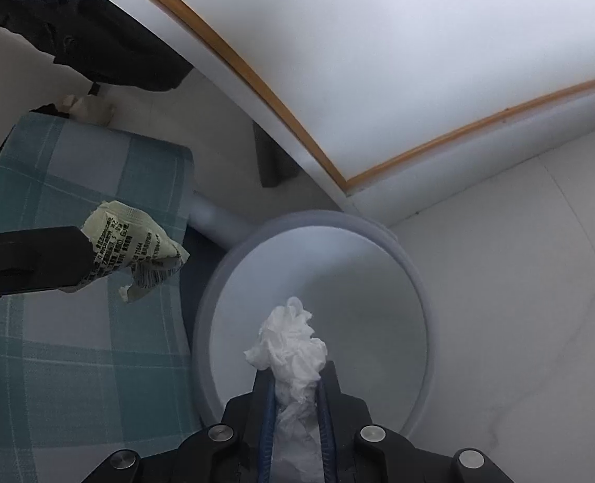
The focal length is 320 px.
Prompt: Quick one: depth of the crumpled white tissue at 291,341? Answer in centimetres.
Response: 12.0cm

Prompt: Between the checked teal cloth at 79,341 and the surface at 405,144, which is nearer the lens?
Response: the checked teal cloth at 79,341

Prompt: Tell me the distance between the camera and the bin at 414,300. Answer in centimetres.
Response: 19.0cm

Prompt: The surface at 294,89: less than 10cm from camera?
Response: no

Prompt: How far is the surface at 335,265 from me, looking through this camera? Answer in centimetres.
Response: 29.1cm

